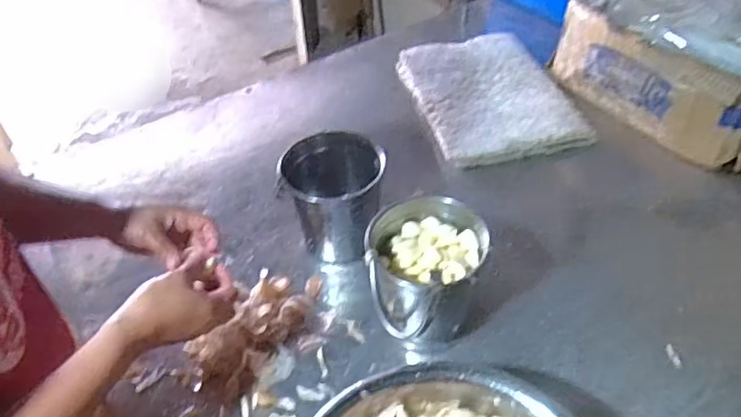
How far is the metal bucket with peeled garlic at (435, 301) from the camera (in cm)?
70.6
